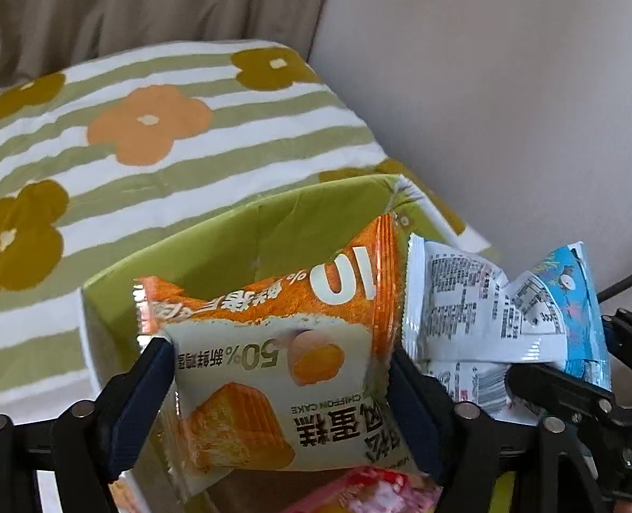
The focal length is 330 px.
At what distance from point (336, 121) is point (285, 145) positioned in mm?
160

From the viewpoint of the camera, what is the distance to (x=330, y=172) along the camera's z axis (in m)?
0.64

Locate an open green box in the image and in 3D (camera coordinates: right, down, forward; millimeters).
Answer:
[224,231], at (-56, -16, 197)

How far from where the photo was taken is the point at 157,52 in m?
0.72

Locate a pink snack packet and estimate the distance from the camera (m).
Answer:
(357, 508), 0.167 m

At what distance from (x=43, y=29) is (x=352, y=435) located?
46.61 inches

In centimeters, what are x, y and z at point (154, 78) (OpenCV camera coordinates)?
(-40.2, -46.5, 68.1)

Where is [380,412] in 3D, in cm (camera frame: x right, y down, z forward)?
(2.3, 5.2, 10.0)

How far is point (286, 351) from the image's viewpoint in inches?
3.84

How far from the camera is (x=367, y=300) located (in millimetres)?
98

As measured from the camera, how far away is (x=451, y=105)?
709mm

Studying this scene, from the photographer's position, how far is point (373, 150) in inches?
28.09

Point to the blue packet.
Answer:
[491,306]

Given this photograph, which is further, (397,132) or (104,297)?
(397,132)

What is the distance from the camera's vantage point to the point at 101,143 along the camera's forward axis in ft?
1.83

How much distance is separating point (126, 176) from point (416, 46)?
77.9cm

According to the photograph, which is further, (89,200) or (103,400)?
(89,200)

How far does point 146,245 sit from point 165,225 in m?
0.05

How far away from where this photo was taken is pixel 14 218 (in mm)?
421
